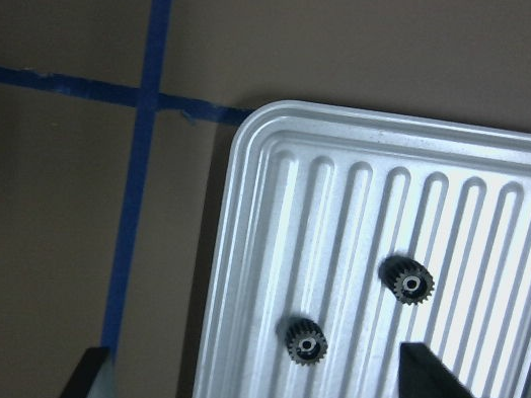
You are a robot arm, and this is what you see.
Image up/down needed from the tool axis for the ribbed silver metal tray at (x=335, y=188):
up
the small black toothed bearing gear at (x=307, y=345) separation from fingertips (centimetres):
9.9
approach-axis distance from the gripper tips to the ribbed silver metal tray (centimetres):
8.6
the ribbed silver metal tray sideways distance from gripper (centimetres; use signs: + is right):
4.8
